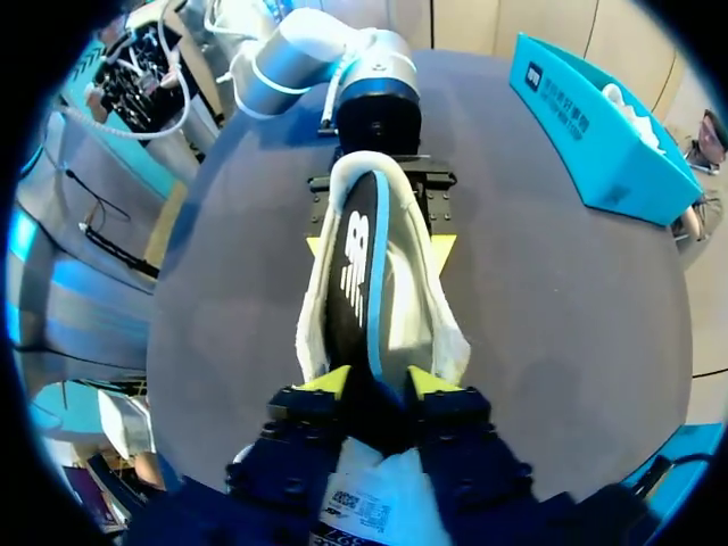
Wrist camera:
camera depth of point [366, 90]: 5.2 in.
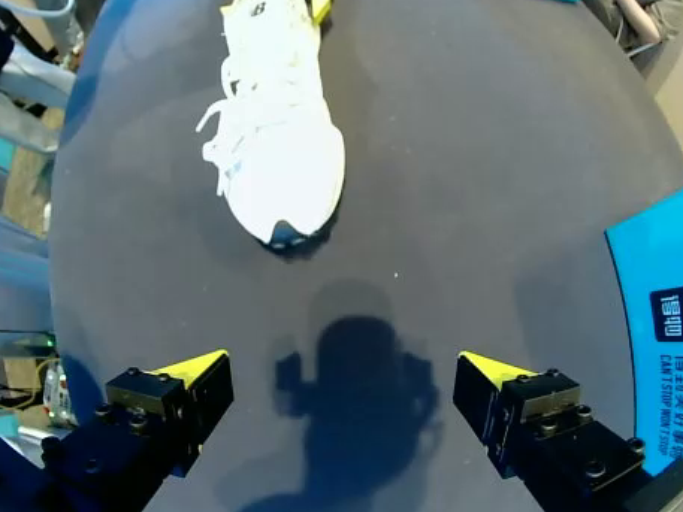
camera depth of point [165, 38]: 12.8 in.
